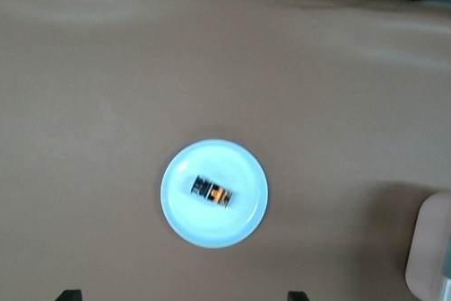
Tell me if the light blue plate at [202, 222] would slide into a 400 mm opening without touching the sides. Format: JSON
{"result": true}
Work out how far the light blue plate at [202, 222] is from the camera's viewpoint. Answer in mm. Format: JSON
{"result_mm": 617}
